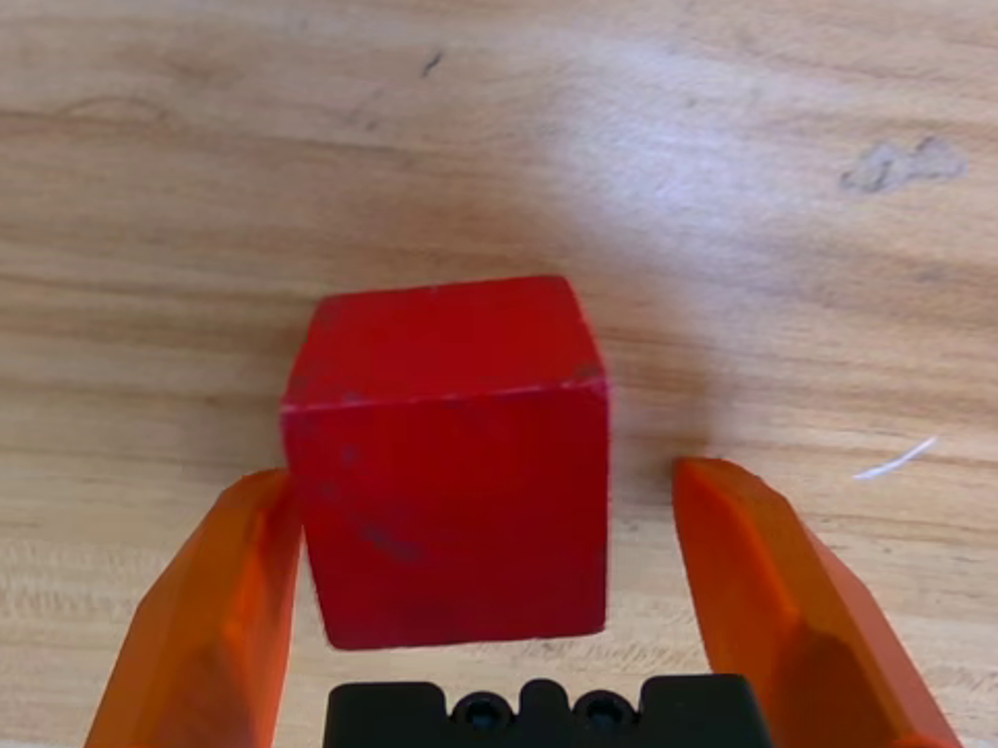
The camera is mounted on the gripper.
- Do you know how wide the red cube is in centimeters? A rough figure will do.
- around 4 cm
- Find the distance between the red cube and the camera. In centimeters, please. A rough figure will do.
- around 10 cm
